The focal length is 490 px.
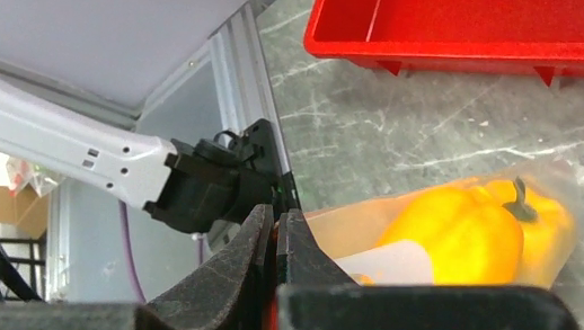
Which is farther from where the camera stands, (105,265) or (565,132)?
(105,265)

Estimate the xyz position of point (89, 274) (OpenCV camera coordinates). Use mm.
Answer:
(-326, 176, 794)

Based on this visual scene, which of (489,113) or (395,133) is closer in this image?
(489,113)

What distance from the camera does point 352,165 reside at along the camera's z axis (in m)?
0.503

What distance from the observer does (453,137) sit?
436 millimetres

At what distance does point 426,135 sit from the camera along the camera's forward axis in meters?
0.454

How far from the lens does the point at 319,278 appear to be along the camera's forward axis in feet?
0.290

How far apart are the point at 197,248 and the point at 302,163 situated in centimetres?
18.6

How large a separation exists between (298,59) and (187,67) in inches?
9.18

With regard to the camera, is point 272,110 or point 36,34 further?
point 36,34

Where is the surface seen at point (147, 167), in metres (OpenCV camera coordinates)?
(-0.127, 0.002, 0.430)

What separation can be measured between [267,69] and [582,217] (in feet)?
1.319

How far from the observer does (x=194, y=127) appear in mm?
703

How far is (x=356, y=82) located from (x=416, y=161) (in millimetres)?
120

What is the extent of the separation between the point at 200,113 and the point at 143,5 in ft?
0.539

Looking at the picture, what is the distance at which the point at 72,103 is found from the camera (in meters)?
0.759

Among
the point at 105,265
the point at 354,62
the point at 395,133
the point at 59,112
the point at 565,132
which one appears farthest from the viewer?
the point at 105,265

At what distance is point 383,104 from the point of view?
1.627 feet

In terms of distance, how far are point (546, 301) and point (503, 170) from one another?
1.303 ft

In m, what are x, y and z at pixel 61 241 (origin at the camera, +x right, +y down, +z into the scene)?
(-0.417, 0.138, 0.889)

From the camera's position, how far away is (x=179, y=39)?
2.392 ft

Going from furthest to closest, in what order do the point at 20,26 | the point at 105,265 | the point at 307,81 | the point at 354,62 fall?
the point at 105,265, the point at 20,26, the point at 307,81, the point at 354,62

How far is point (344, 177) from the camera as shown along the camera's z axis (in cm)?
50.6
